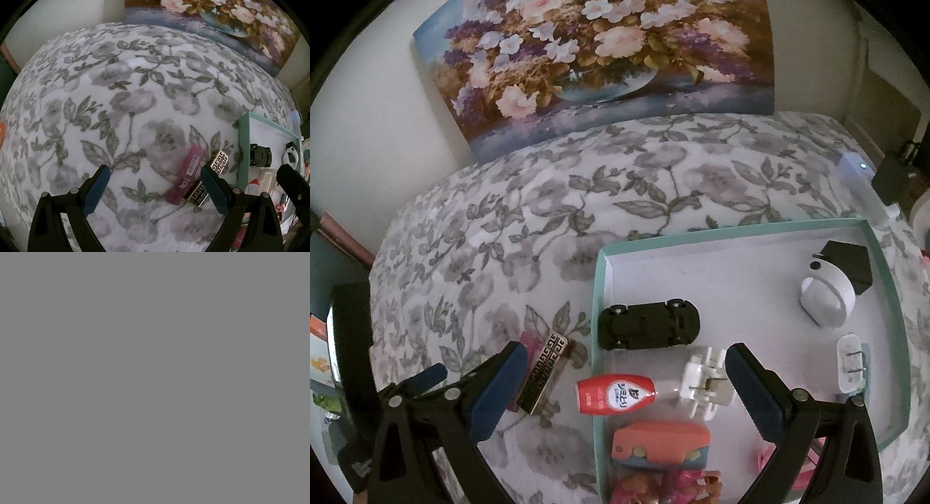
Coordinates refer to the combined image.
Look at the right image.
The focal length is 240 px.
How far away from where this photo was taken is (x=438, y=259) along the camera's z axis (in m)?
0.32

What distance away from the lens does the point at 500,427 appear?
7.10 inches

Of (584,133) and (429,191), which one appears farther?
(429,191)

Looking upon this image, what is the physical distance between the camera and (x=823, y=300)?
0.15m

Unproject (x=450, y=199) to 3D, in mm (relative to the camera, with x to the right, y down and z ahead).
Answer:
(-371, -158, 394)

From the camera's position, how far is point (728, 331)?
0.578 feet

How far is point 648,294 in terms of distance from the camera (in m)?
0.21

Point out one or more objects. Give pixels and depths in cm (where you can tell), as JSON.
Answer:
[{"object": "white plug", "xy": [850, 364]}, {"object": "tray", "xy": [599, 309], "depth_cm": 18.5}, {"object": "red-and-white bottle", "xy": [616, 393], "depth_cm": 13.9}, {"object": "black toy car", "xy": [646, 325], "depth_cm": 17.0}, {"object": "black block", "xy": [850, 263]}, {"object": "white clip", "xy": [706, 382], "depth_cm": 12.8}]

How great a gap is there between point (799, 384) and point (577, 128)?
46.9 centimetres

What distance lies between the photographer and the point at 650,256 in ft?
0.71

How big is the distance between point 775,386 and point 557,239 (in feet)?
0.80

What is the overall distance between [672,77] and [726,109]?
105mm

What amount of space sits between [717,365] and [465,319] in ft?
0.92

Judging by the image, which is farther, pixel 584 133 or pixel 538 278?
pixel 584 133

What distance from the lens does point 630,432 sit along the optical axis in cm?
14.2

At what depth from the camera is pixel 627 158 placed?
295 mm

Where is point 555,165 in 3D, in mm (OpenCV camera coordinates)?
(-105, -164, 328)

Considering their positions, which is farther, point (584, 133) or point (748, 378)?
point (584, 133)
